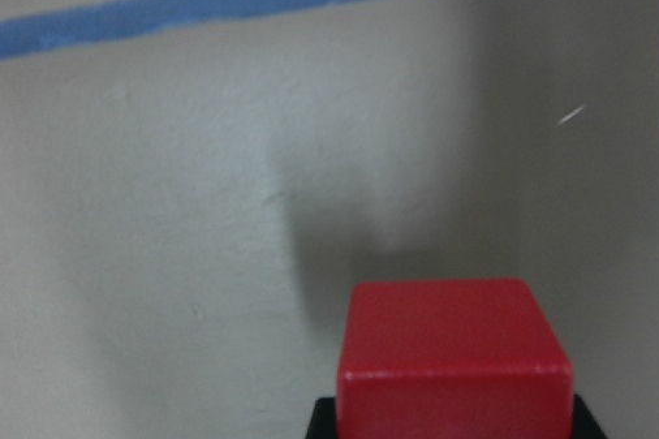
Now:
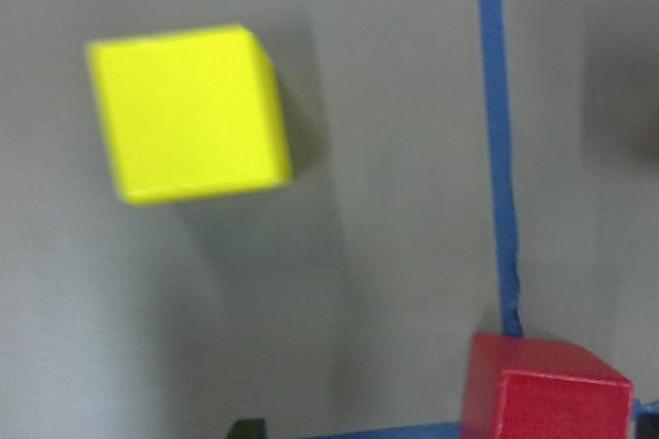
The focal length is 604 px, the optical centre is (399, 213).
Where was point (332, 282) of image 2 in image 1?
out of view
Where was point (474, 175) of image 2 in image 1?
out of view
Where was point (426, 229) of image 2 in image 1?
out of view
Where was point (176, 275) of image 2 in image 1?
out of view
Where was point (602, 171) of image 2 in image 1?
out of view
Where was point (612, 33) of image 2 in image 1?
out of view
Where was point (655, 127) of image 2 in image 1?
out of view
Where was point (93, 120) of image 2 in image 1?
out of view
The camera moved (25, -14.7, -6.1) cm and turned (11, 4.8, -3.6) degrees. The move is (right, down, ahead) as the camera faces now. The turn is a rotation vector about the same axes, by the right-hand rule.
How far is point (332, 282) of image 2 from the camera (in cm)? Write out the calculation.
In image 1: out of view, so can't triangulate
Depth by eye ≈ 24.9 cm
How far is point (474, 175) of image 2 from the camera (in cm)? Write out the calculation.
In image 1: out of view, so can't triangulate
Depth by eye ≈ 25.0 cm
